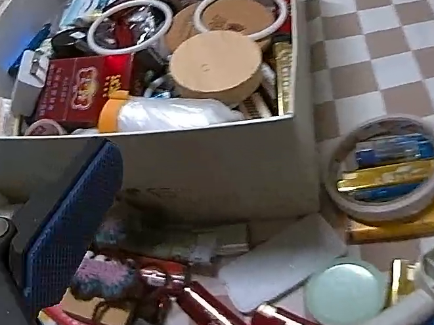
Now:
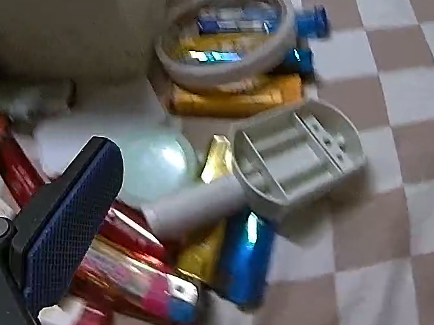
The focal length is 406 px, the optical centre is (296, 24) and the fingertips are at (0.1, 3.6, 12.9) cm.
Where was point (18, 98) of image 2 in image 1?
[197, 246]
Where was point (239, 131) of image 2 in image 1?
[424, 256]
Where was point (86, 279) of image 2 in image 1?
out of view
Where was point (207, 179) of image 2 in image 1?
[396, 295]
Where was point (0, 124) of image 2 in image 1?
[178, 269]
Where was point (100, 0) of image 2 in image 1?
[289, 166]
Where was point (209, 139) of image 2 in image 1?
[390, 262]
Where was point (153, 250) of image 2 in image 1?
out of view
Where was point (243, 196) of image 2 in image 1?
out of view
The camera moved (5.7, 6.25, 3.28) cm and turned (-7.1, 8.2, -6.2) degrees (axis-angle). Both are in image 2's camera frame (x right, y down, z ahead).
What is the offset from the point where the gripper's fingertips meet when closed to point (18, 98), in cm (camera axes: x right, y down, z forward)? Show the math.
Same point in image 1: (197, 246)
Lens distortion: too large to triangulate
Depth ≈ 20.4 cm
Right of the camera ≈ -17.1 cm
Down from the camera ≈ 4.6 cm
Offset = (right, down, depth) - fingertips = (-17.1, 4.6, 20.4) - (0.1, 3.6, 12.9) = (-17.2, 1.0, 7.5) cm
If I closed now, would that point be between the fingertips? no
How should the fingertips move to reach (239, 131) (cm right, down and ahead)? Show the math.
Same point in image 1: (424, 256)
Lens distortion: too large to triangulate
Depth ≈ 18.5 cm
Right of the camera ≈ -2.7 cm
Down from the camera ≈ 5.0 cm
Offset = (right, down, depth) - fingertips = (-2.7, 5.0, 18.5) - (0.1, 3.6, 12.9) = (-2.8, 1.4, 5.6) cm
If I closed now, would that point be between the fingertips? no
